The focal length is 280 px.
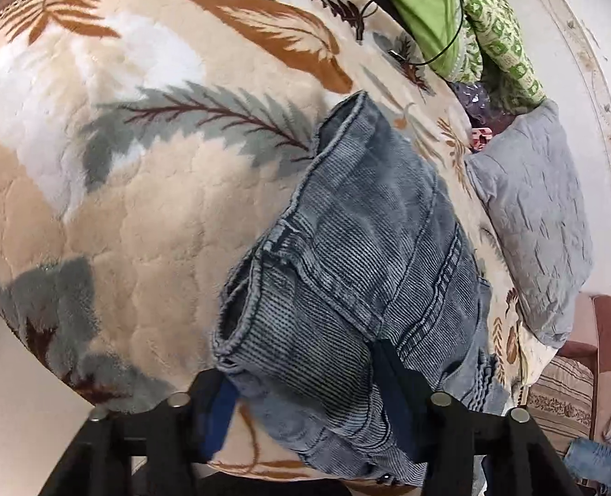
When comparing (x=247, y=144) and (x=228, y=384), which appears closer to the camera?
(x=228, y=384)

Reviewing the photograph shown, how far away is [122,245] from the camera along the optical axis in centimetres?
9.5

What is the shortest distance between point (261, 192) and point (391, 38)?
0.40 metres

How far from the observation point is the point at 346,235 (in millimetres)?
108

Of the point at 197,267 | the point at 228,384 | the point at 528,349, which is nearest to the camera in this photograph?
the point at 228,384

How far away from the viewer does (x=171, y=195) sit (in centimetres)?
10.9

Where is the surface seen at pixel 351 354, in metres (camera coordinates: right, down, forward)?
(0.018, 0.040, 0.100)

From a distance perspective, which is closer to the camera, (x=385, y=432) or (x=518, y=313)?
(x=385, y=432)

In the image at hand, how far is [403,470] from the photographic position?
119mm

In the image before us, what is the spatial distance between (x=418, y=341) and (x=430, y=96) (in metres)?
0.47

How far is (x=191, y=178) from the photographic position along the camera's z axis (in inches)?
4.54

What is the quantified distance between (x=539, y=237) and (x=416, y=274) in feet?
1.94

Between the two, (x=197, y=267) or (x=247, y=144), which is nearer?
(x=197, y=267)

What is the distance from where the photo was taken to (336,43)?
233mm

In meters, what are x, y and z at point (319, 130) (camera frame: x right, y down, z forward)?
(0.009, -0.074, 0.167)

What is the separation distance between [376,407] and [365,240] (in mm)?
71

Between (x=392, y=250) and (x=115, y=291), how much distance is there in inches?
4.63

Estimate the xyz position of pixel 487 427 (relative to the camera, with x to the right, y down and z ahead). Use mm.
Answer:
(55, 52, 59)

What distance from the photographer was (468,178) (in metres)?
0.47

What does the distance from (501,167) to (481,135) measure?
0.16 meters

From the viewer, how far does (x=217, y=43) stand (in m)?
0.14

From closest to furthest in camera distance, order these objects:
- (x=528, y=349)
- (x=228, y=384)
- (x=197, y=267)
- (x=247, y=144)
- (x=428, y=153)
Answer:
(x=228, y=384)
(x=197, y=267)
(x=247, y=144)
(x=428, y=153)
(x=528, y=349)

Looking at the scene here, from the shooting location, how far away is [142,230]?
3.94 inches
